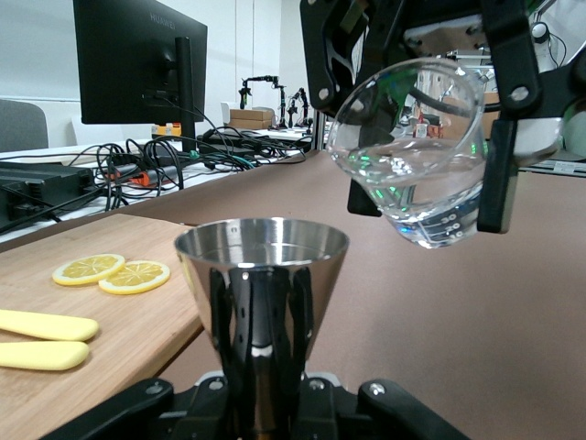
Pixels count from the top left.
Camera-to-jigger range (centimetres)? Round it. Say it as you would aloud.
eight centimetres
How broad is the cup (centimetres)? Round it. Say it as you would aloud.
seven centimetres
